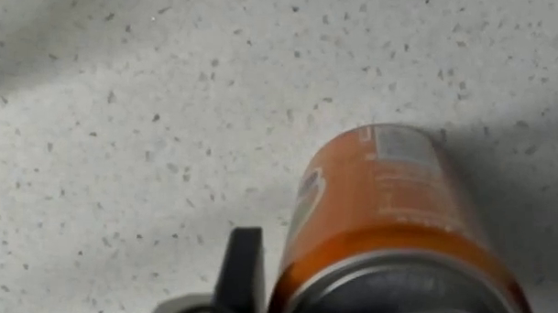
**Looking at this photo, what's the depth of pixel (x=425, y=92) (cm)?**
The camera is 22.2 centimeters from pixel (x=425, y=92).

**From this vantage point, how far off is pixel (x=69, y=152) (cm)?**
Around 24.0 centimeters.

**Quick check: how far is pixel (x=302, y=142) from pixel (x=112, y=271) (cm)?**
That's roughly 8.6 centimeters.

**the depth at pixel (x=78, y=164) (cm)?**
Approximately 24.0 centimeters.

